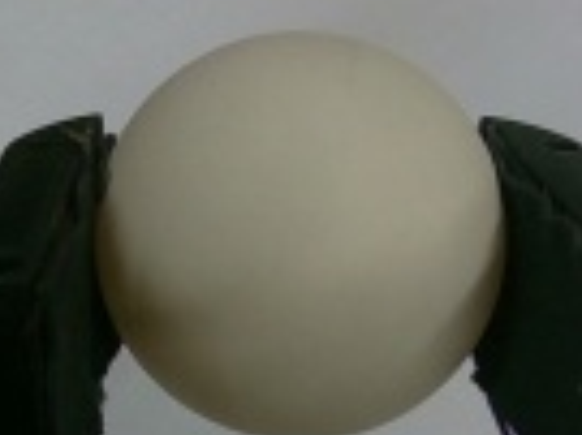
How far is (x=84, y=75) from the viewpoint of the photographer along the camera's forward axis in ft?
1.044

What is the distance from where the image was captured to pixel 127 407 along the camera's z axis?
0.887ft

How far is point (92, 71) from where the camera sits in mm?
319

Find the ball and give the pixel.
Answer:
(303,234)

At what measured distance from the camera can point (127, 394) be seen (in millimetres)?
272

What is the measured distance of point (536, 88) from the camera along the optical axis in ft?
1.051
